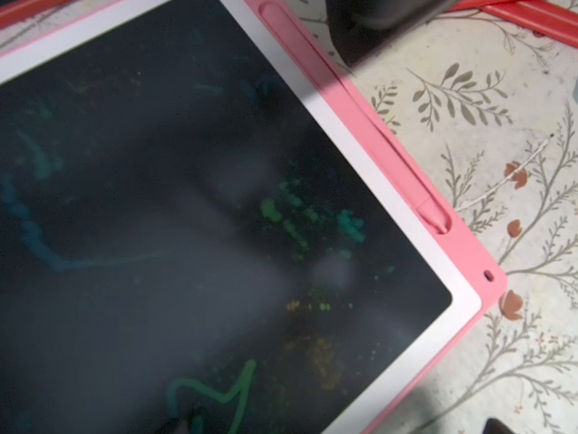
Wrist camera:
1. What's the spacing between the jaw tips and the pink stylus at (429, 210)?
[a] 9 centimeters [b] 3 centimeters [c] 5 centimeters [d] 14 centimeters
a
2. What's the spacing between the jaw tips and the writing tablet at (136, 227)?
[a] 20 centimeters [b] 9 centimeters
b
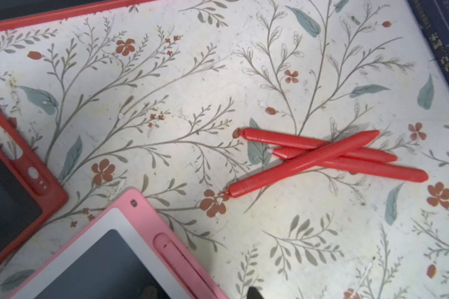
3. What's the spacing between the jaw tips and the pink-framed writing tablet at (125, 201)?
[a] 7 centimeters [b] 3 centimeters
a
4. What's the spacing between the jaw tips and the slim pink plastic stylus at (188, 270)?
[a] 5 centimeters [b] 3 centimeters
b
